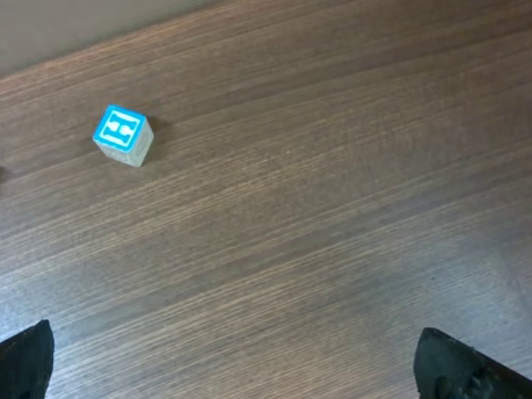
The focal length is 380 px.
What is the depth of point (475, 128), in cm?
30.3
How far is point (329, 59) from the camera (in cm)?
32.3
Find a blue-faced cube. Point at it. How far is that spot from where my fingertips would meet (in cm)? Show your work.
Where the fingertips would meet: at (233, 345), depth: about 9.5 cm
Blue-faced cube: at (123, 137), depth: about 27.1 cm
Forward = object depth - fingertip depth = 27.1 - 9.5 = 17.6 cm
Right of the fingertips: about -7.9 cm
Down from the fingertips: about -8.5 cm
Straight-line distance = sqrt(forward^2 + right^2 + down^2) = sqrt(17.6^2 + (-7.9)^2 + (-8.5)^2) = 21.1 cm
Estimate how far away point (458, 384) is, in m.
0.08
